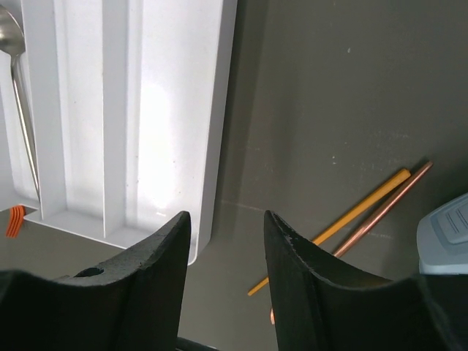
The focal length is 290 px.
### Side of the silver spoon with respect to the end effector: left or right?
Left.

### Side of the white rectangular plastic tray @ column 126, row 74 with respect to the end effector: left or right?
Left.

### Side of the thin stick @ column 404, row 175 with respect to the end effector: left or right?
Right.

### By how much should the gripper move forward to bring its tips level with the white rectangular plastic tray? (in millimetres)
About 170 mm.

